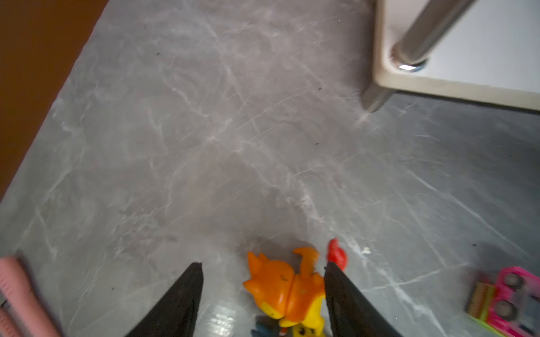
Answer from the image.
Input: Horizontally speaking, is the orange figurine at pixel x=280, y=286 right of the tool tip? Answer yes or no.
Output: Yes.
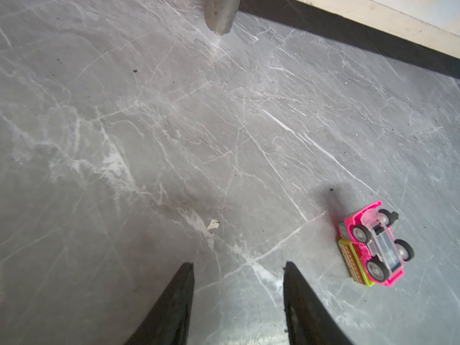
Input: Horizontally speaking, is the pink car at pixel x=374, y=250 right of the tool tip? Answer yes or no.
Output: Yes.
